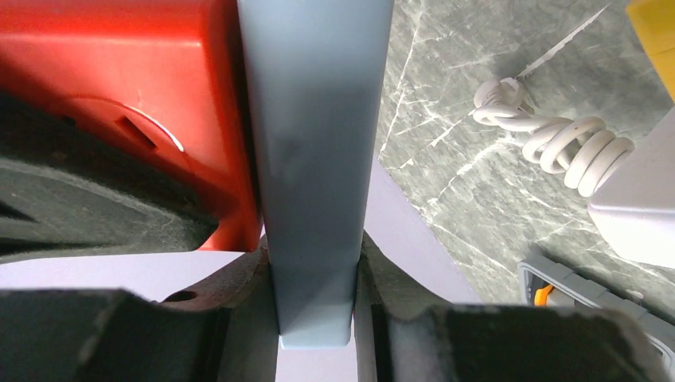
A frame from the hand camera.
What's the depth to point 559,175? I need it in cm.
24.5 cm.
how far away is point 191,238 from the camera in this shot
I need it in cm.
7.9 cm.
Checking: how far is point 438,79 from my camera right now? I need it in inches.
11.7 in.
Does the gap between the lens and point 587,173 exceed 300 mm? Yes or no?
No.
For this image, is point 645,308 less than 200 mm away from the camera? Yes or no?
No.
